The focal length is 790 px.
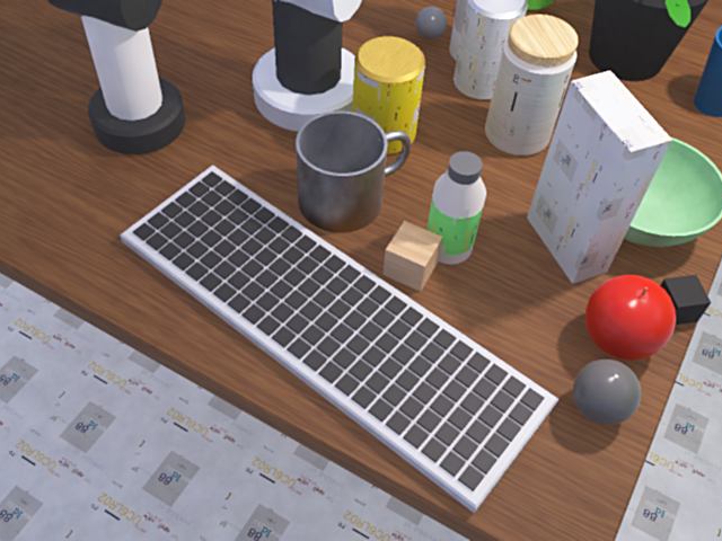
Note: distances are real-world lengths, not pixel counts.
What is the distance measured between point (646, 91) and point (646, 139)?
14.09 inches

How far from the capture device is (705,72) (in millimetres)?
927

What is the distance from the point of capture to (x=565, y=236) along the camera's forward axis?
78.1 cm

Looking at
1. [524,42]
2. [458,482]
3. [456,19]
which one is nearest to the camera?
[458,482]

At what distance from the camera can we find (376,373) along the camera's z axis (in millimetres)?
707

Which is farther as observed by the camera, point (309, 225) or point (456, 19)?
point (456, 19)

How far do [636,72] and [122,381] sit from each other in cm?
115.2

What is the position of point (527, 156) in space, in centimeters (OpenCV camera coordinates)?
(18.9, -13.0, 90.2)

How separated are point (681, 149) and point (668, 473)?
0.918 metres

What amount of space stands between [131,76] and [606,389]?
556 mm

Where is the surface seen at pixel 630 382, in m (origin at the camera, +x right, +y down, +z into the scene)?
(0.226, 0.095, 0.670)

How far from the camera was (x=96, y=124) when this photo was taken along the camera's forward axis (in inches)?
33.81

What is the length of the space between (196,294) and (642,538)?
1.097m

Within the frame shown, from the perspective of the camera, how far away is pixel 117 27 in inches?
30.21

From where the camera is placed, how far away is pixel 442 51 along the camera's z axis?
39.68 inches

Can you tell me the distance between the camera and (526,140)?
0.875 meters

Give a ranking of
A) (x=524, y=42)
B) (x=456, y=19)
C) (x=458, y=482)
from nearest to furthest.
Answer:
(x=458, y=482), (x=524, y=42), (x=456, y=19)

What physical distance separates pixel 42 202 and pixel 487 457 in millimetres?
525

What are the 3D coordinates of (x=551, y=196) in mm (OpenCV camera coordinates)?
(188, -73, 786)

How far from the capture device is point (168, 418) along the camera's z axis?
5.176 ft

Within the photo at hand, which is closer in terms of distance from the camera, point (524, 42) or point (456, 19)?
point (524, 42)

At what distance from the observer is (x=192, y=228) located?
0.798 metres

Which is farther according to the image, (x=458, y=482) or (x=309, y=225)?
(x=309, y=225)
